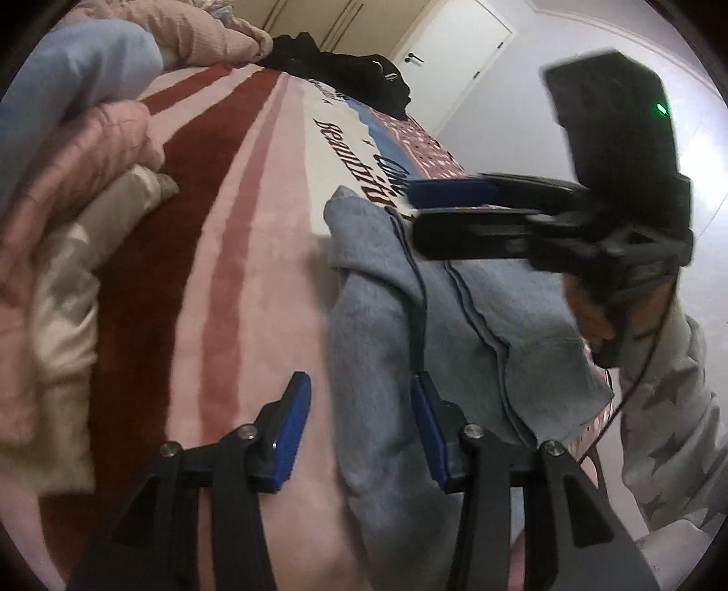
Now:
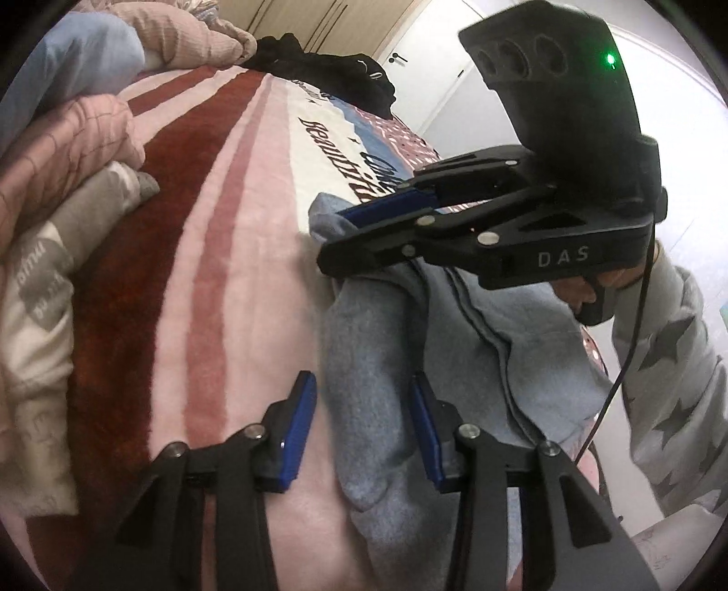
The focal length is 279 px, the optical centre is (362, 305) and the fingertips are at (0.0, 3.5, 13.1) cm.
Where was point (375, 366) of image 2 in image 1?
[376, 362]
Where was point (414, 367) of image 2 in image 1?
[415, 365]
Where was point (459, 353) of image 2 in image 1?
[459, 355]
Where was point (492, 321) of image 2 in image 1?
[492, 324]
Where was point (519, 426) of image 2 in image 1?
[514, 428]
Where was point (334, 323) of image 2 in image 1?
[339, 320]
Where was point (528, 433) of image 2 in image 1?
[522, 436]
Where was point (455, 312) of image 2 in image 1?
[457, 314]
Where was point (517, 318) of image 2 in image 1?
[517, 322]
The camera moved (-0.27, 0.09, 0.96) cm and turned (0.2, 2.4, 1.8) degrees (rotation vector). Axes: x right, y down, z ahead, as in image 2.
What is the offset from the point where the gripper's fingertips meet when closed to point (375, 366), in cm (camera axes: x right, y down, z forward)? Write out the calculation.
In image 1: (376, 362)
Lens distortion: small
With the camera's turn undone = (376, 362) rotated by (-0.2, -2.4, -1.8) degrees = (366, 363)
Shift in x = 366 - 375 = -9 px, too small to triangulate
Depth by eye ≈ 11.1 cm
Right of the camera = (x - centre x) × depth / focal length = (375 - 362) × 11.1 / 279 = 0.5 cm
Down from the camera = (y - centre y) × depth / focal length = (366 - 305) × 11.1 / 279 = 2.4 cm
From the fingertips = (right, down, depth) - fingertips = (0.5, 2.4, 11.1) - (0.0, 3.5, 13.1) = (0.5, -1.1, -2.0) cm
Between the fingers? maybe
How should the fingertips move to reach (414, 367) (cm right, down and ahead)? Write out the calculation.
In image 1: (415, 365)
Lens distortion: small
With the camera's turn undone = (415, 365) rotated by (-0.2, -2.4, -1.8) degrees = (405, 364)
Shift in x = 405 - 414 = -9 px, too small to triangulate
Depth by eye ≈ 12.4 cm
Right of the camera = (x - centre x) × depth / focal length = (414 - 362) × 12.4 / 279 = 2.3 cm
Down from the camera = (y - centre y) × depth / focal length = (367 - 305) × 12.4 / 279 = 2.8 cm
From the fingertips = (right, down, depth) - fingertips = (2.3, 2.8, 12.4) - (0.0, 3.5, 13.1) = (2.3, -0.7, -0.7) cm
Between the fingers? maybe
